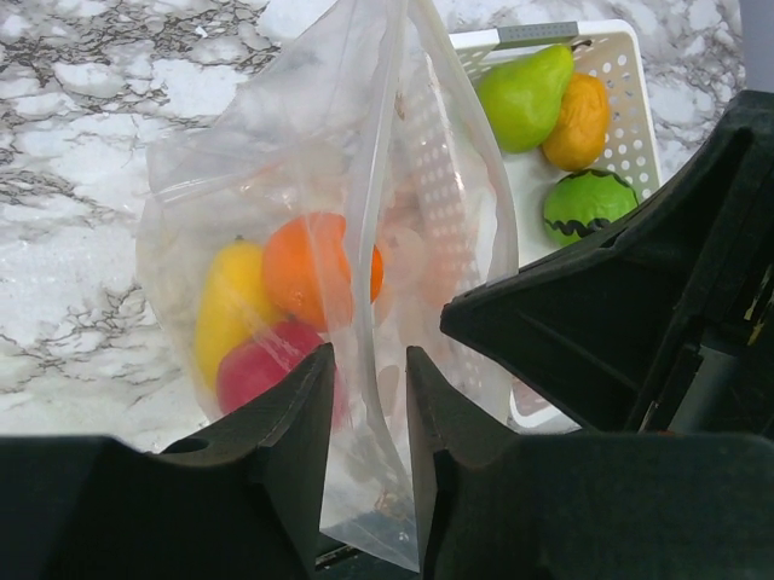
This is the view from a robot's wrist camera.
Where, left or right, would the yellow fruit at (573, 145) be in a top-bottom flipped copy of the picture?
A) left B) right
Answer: B) right
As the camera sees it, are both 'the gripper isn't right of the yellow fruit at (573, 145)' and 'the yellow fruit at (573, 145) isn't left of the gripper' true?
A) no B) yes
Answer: B) yes
